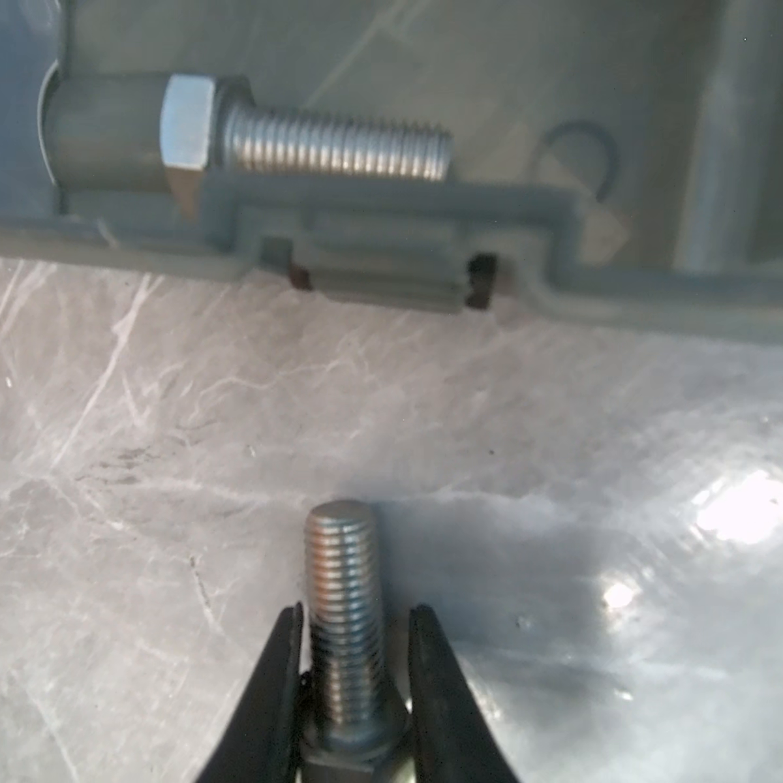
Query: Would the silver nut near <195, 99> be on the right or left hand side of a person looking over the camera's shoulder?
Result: left
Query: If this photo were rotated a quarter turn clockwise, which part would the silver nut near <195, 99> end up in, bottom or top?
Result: top
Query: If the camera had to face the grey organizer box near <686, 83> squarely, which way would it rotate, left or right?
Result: right
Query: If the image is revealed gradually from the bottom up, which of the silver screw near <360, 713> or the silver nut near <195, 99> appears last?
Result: the silver nut
